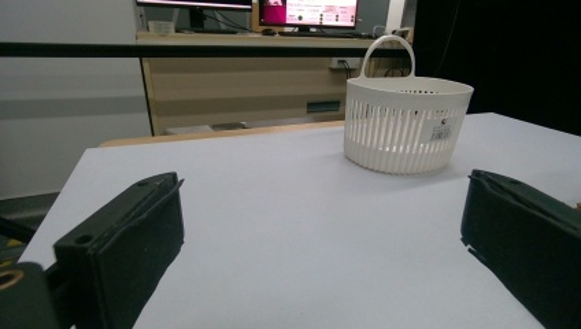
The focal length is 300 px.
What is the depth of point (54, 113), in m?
1.18
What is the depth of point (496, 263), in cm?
7.9
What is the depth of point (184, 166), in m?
0.37
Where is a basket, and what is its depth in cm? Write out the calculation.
Location: (404, 111)
Endpoints: (347, 90), (459, 127)
Span in pixels = √((459 - 347)² + (127 - 90)²) = 118 px
True span ≈ 14.1 cm
Distance = focal length × true span / span in pixels = 300 × 14.1 / 118 = 35.8 cm
